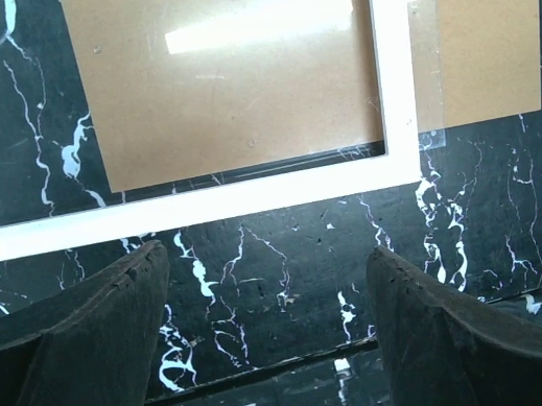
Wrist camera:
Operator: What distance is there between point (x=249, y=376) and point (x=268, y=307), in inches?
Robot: 2.4 inches
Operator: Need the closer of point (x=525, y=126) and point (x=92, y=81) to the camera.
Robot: point (x=92, y=81)
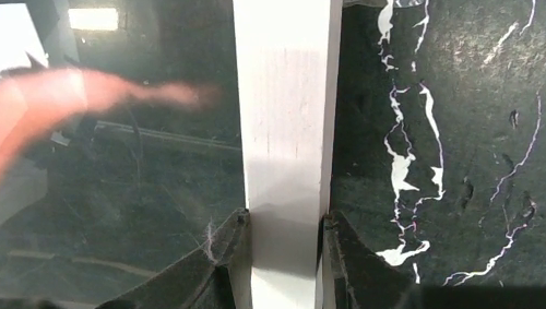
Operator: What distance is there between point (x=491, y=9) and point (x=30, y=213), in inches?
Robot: 7.6 inches
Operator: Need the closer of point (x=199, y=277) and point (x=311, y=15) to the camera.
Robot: point (x=199, y=277)
